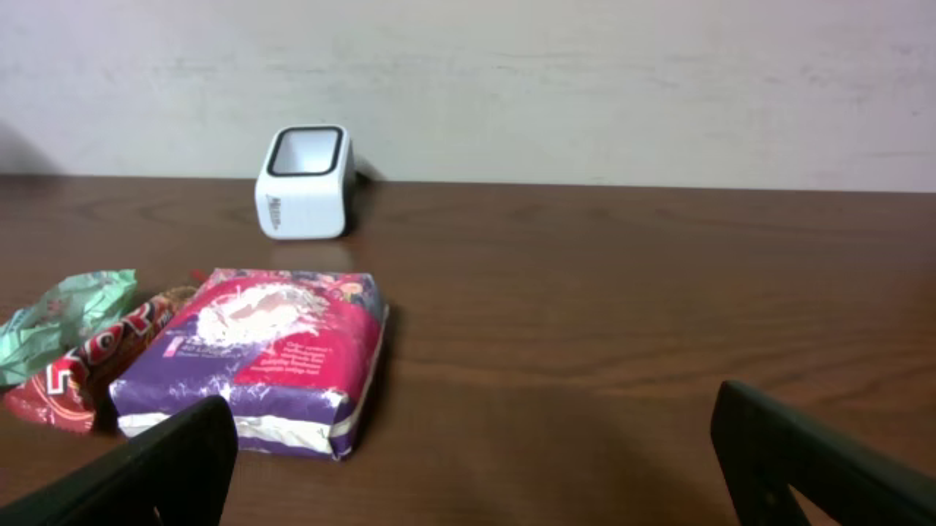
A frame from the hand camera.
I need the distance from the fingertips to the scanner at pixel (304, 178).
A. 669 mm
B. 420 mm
B
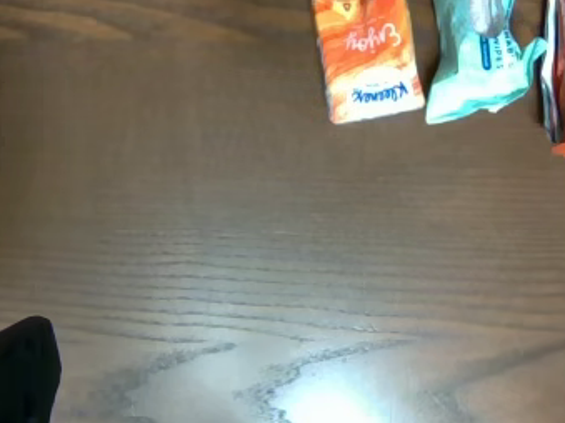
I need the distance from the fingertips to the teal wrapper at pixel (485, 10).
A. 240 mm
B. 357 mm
A
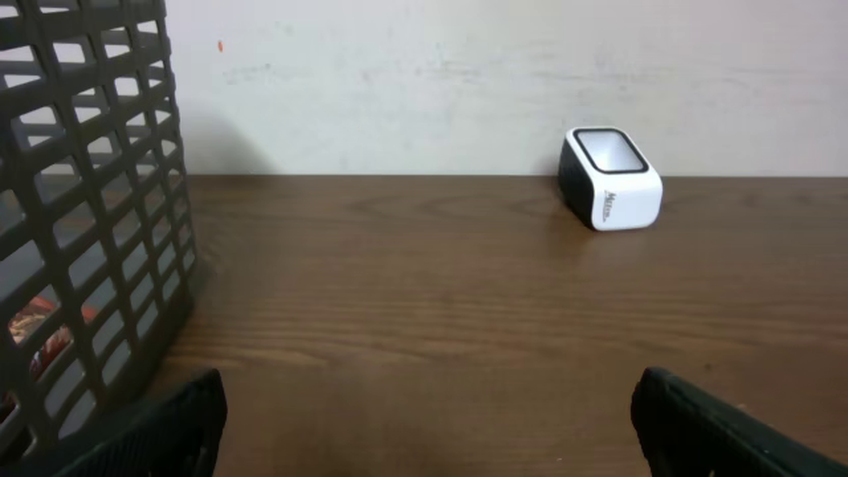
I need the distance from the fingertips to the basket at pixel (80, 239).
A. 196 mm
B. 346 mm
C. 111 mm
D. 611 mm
A
